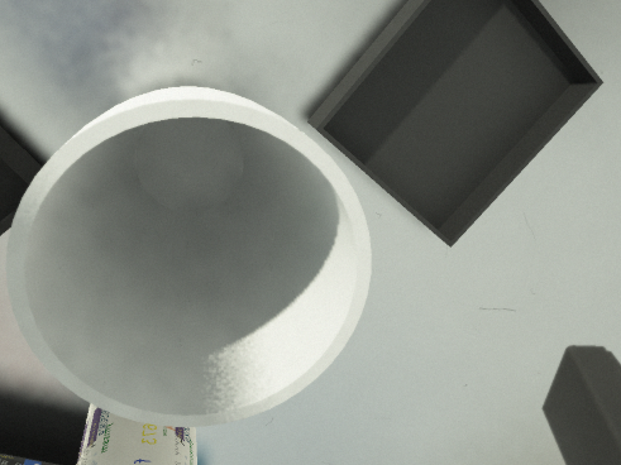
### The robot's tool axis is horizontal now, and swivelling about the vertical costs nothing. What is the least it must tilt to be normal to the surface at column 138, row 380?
1°

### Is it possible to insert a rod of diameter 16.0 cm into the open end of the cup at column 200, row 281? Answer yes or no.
No

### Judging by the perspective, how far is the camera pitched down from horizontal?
66°

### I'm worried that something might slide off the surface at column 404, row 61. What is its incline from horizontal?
0°

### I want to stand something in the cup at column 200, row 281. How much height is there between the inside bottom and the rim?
14.0 cm

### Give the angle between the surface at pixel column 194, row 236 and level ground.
79°

